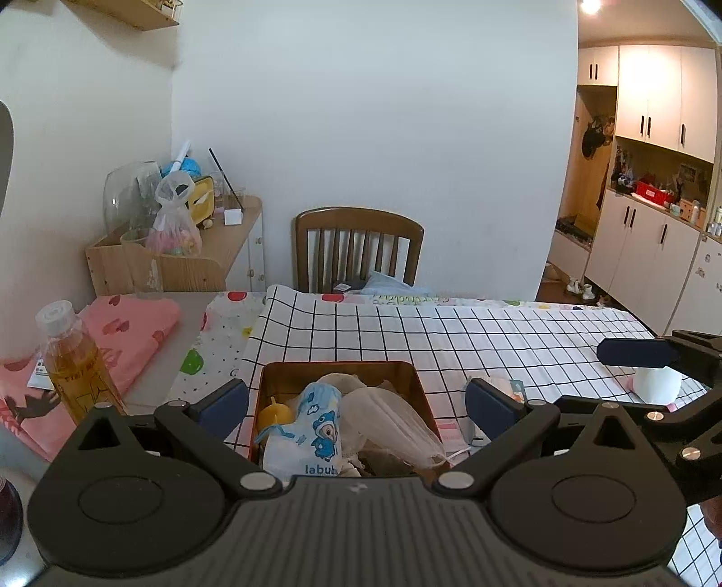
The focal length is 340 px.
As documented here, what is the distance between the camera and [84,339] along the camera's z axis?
24.8cm

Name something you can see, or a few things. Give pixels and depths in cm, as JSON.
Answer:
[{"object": "folded pink cloth", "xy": [131, 320], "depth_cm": 48.3}, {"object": "counter", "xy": [185, 311], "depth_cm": 56.1}, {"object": "black-and-white checked cloth", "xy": [451, 333], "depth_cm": 57.0}, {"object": "wooden chair", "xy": [358, 246], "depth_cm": 123.9}]

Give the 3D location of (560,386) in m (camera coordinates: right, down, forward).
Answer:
(0.321, 0.136, 0.454)

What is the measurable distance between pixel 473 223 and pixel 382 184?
413mm

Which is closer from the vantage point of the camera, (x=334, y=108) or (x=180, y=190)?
(x=180, y=190)

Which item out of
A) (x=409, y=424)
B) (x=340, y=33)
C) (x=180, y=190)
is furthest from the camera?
(x=340, y=33)

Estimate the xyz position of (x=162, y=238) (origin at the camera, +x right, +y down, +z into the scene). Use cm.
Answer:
(-41.1, -13.0, 61.9)

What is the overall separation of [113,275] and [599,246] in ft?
9.861

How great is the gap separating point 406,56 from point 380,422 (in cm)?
118.1

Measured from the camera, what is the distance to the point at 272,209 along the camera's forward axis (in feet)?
3.874

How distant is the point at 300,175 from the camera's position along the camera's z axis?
113.6 cm

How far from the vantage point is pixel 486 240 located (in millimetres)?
1340

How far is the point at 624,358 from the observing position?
167 mm

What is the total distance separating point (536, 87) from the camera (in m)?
1.027

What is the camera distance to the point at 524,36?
91.3 centimetres

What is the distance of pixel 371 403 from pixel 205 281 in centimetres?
46.1

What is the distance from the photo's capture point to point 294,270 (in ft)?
4.270

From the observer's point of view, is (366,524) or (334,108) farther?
(334,108)
